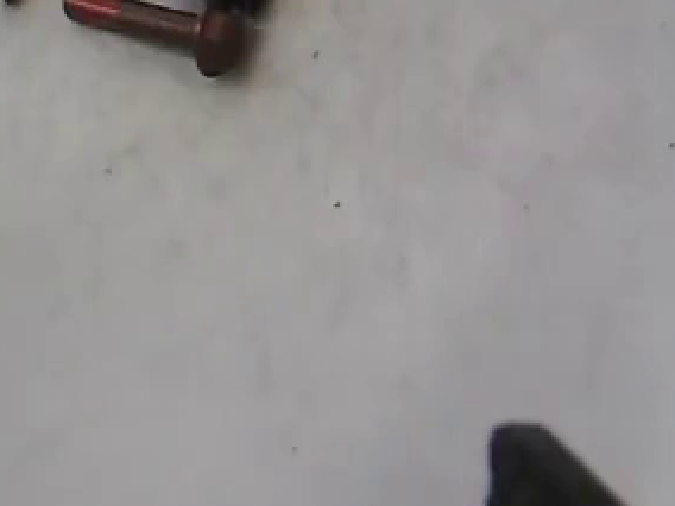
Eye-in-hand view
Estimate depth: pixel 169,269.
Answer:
Looks like 34.7 cm.
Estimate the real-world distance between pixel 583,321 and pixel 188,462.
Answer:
11.0 cm
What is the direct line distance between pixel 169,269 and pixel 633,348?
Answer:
Estimated: 12.8 cm.
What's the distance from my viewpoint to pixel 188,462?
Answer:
Depth: 33.0 cm.
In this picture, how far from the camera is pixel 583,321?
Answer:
The depth is 31.1 cm.
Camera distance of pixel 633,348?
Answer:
The camera is 30.6 cm from pixel 633,348.
